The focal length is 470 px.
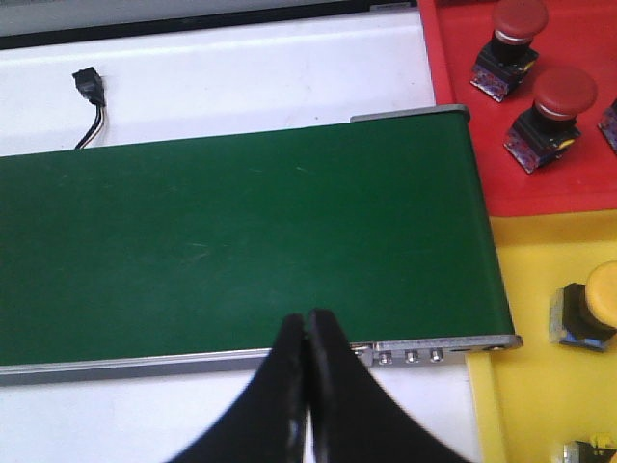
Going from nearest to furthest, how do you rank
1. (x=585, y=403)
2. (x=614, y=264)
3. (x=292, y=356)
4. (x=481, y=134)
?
(x=292, y=356) → (x=614, y=264) → (x=585, y=403) → (x=481, y=134)

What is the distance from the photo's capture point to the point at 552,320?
1.042ft

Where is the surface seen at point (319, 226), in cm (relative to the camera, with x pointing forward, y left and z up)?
(29.9, -0.9, -0.4)

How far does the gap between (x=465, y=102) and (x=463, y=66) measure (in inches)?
1.58

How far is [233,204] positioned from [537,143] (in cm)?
21.9

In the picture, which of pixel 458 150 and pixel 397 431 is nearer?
pixel 397 431

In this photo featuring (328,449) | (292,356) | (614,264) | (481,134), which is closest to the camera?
(328,449)

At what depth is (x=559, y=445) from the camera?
293mm

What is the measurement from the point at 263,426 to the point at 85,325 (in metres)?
0.255

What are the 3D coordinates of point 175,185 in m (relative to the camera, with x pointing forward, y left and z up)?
(0.321, 0.087, 0.024)

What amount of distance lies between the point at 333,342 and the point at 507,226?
27.4 cm

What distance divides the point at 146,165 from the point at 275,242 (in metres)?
0.110

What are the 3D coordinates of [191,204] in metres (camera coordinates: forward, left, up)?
(0.315, 0.076, 0.011)

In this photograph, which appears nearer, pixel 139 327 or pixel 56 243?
pixel 139 327

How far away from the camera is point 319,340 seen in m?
0.096

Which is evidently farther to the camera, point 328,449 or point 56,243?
point 56,243

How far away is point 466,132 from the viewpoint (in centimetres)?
31.6

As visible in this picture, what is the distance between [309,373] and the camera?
0.290ft

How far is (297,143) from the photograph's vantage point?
1.066 feet

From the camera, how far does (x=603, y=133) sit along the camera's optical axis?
1.238ft

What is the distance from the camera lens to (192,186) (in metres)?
0.320

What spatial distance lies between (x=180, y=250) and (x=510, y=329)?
0.200 metres

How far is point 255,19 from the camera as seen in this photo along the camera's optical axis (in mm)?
473
